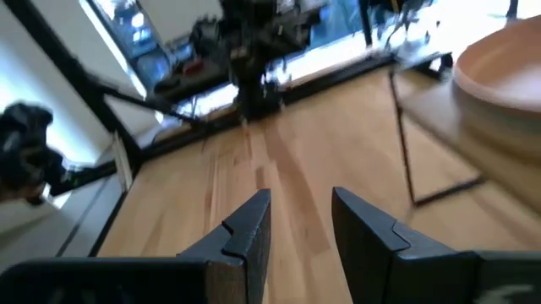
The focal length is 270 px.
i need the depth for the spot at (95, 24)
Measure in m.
3.024
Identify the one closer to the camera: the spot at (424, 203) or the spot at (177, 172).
spot at (424, 203)
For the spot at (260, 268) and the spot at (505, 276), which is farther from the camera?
spot at (260, 268)
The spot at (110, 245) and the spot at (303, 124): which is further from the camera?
spot at (303, 124)
